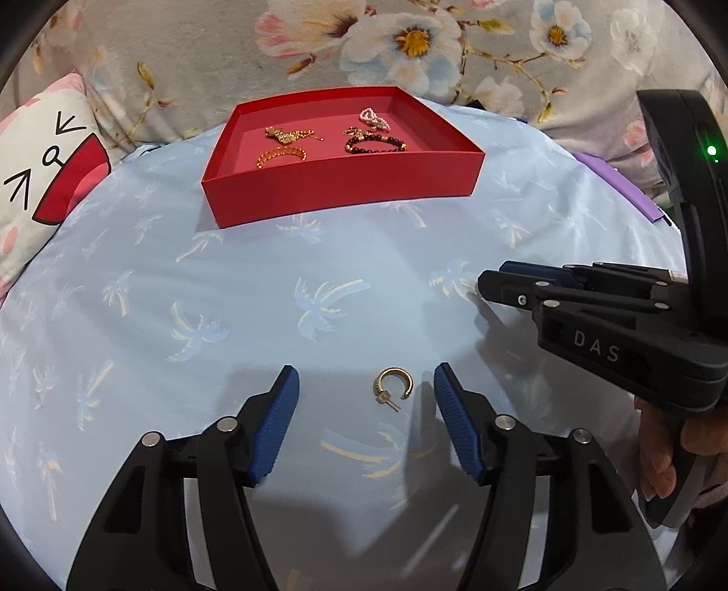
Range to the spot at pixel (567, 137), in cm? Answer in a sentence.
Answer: The spot at pixel (567, 137) sits 43.5cm from the camera.
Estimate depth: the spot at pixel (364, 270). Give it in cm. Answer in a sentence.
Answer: Measured from the camera, the spot at pixel (364, 270) is 18.0cm away.
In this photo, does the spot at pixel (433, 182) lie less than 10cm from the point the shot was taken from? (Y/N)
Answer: N
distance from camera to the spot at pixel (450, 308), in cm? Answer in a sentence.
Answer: Measured from the camera, the spot at pixel (450, 308) is 16.1cm away.
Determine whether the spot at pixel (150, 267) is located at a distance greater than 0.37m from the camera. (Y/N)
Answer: N
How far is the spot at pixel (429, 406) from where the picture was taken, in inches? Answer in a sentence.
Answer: From where the picture was taken, the spot at pixel (429, 406) is about 4.8in away.
